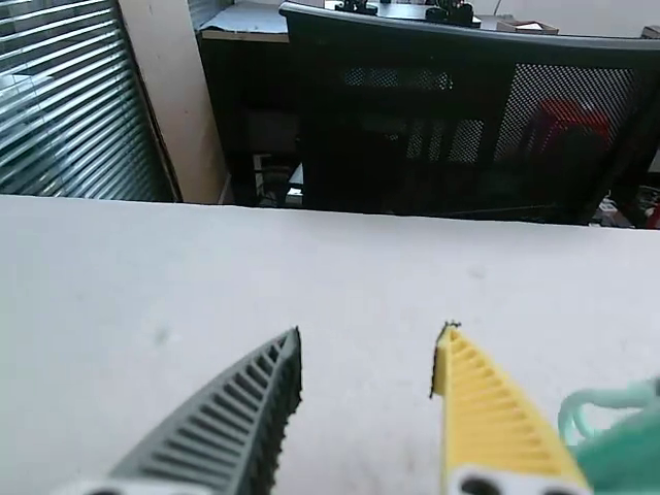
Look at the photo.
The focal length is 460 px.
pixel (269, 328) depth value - 0.378 m
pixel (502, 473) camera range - 0.076 m
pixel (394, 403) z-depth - 0.319 m
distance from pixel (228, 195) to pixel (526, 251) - 1.150 m
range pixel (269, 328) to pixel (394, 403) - 0.117 m
